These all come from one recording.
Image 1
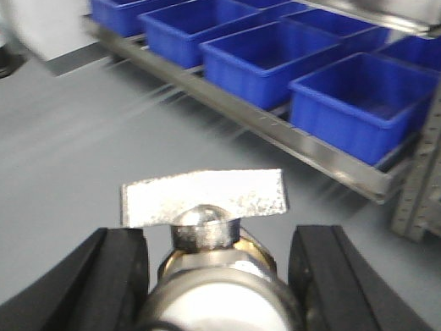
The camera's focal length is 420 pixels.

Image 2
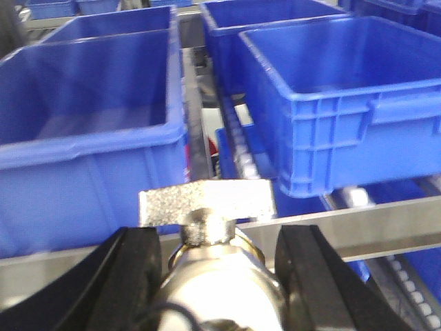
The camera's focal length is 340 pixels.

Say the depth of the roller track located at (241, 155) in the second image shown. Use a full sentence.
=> The camera's distance to the roller track located at (241, 155) in the second image shown comes out to 0.64 metres.
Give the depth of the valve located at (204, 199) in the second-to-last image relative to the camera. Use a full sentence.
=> Along the camera's viewing axis, the valve located at (204, 199) in the second-to-last image is 0.12 metres out.
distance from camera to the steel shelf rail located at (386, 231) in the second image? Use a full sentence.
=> The steel shelf rail located at (386, 231) in the second image is at a depth of 0.51 metres.
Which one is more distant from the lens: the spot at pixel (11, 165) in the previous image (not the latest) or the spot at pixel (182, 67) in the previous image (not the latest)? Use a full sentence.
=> Comparing the spot at pixel (182, 67) in the previous image (not the latest) and the spot at pixel (11, 165) in the previous image (not the latest), the more distant object is the spot at pixel (11, 165) in the previous image (not the latest).
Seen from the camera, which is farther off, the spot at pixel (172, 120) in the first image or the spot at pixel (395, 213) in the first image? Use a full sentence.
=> Of the spot at pixel (172, 120) in the first image and the spot at pixel (395, 213) in the first image, the more remote from the camera is the spot at pixel (172, 120) in the first image.
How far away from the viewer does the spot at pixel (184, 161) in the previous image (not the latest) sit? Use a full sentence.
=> The camera's distance to the spot at pixel (184, 161) in the previous image (not the latest) comes out to 1.83 metres.
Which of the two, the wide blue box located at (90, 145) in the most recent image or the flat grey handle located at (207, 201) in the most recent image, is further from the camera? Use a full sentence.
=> Of the wide blue box located at (90, 145) in the most recent image and the flat grey handle located at (207, 201) in the most recent image, the one sitting further away is the wide blue box.
